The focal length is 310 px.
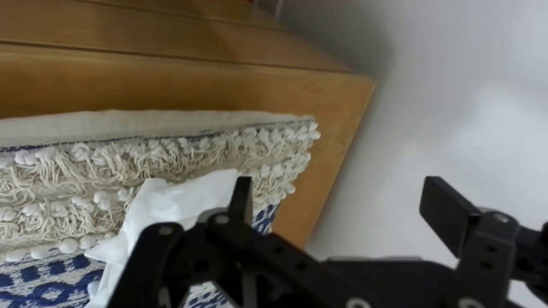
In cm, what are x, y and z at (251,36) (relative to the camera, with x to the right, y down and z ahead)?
(-4.8, -22.5, 59.4)

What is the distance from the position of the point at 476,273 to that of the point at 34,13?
545mm

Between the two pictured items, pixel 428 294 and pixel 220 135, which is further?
pixel 220 135

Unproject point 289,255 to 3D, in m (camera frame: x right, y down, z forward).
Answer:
(0.004, 0.028, 0.088)

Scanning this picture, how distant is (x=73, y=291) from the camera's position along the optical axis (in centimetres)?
34.8

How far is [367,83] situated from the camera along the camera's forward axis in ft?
1.764

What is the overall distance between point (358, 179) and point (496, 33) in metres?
0.367

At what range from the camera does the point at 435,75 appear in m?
0.549

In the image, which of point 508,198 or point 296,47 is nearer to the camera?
point 508,198

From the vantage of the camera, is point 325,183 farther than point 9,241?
Yes

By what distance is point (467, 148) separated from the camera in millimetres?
517

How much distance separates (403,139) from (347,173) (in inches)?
6.75

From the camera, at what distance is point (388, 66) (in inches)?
24.54

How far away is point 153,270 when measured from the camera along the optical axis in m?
0.088

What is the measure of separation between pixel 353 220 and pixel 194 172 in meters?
0.496

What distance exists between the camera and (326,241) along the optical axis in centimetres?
82.4

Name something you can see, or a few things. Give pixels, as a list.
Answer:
- towel (171,200)

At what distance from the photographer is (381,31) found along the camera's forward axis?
0.633 m
